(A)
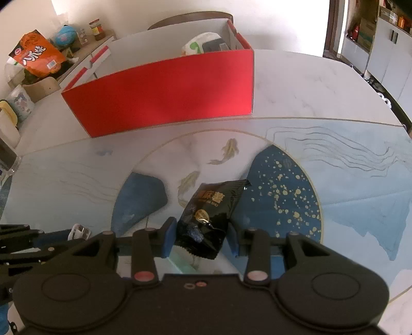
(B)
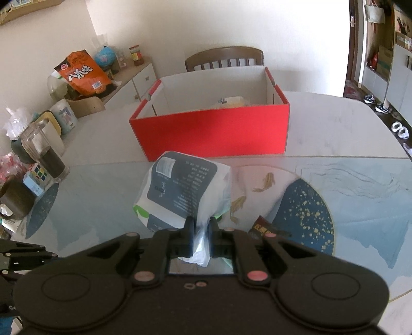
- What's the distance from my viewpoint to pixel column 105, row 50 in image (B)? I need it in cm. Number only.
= 91
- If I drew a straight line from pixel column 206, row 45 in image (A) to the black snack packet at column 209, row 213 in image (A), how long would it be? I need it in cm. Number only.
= 23
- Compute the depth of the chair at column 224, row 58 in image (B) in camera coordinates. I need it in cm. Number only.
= 96
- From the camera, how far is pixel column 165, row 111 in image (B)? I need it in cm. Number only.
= 49
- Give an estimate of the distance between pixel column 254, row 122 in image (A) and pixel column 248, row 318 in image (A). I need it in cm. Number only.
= 27
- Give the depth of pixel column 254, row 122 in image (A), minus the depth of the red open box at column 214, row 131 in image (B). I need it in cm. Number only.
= -5
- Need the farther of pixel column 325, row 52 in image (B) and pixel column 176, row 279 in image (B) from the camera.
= pixel column 325, row 52 in image (B)
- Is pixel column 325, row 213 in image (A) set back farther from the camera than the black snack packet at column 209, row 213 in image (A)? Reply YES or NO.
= YES
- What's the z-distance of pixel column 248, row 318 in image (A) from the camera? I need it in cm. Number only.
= 4
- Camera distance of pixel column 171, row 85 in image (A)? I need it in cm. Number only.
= 23
